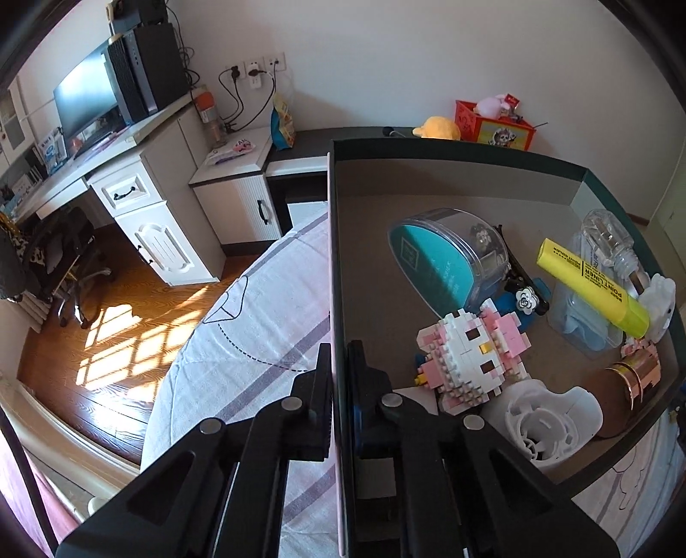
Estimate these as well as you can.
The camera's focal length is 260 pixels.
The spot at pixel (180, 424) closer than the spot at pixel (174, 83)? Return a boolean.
True
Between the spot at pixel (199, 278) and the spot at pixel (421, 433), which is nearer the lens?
spot at pixel (421, 433)
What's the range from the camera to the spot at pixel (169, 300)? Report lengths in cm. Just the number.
105.6
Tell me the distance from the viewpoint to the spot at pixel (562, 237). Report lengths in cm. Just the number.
18.4
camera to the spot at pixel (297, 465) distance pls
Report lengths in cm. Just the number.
10.8
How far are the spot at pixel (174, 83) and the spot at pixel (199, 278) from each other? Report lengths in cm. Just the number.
84.9
